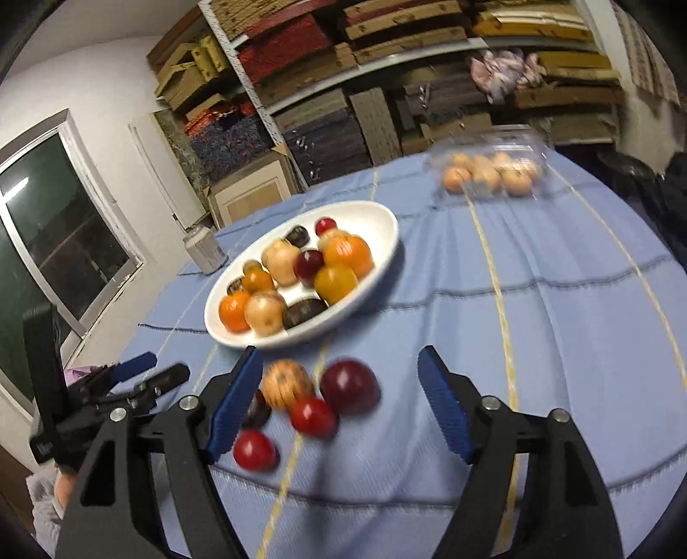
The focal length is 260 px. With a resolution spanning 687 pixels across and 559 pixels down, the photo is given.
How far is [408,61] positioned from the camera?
87.4 centimetres

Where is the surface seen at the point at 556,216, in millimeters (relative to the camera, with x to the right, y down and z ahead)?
(249, -76, 219)

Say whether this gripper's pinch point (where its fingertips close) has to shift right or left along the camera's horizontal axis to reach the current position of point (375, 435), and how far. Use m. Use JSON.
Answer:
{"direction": "right", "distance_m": 0.023}

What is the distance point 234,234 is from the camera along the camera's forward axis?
2.062 ft

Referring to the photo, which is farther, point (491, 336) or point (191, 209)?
point (191, 209)

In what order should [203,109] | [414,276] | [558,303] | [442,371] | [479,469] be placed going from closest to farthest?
[479,469], [442,371], [558,303], [414,276], [203,109]

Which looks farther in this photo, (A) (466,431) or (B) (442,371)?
(B) (442,371)

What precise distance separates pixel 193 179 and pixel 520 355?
6.016 ft

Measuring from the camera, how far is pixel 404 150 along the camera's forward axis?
116.3 centimetres

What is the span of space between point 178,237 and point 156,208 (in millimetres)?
236

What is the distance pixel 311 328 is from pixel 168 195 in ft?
5.201

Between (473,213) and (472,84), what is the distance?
3.473ft

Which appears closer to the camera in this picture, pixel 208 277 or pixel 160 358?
pixel 160 358

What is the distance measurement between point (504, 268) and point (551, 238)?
0.240 feet

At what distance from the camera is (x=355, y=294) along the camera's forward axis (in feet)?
0.692

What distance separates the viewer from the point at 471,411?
6.7 centimetres

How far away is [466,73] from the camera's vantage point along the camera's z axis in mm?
805

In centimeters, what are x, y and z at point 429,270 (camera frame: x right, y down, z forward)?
(8.9, -1.3, 24.9)

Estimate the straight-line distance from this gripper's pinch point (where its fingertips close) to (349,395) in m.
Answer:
0.044

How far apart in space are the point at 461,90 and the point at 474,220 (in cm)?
106.0

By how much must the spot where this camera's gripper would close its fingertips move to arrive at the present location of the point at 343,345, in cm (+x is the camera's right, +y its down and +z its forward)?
(0.2, 1.7, 9.6)

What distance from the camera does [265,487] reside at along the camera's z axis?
0.146 m

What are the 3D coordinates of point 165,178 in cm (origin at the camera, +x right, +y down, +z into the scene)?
(-105.7, -63.4, 125.3)

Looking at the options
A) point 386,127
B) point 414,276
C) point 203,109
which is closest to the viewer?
point 414,276

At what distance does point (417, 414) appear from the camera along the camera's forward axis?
0.497ft

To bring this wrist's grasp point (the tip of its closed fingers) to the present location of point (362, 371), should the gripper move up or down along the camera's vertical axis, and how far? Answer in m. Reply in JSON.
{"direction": "down", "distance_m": 0.021}

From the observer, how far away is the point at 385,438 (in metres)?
0.148
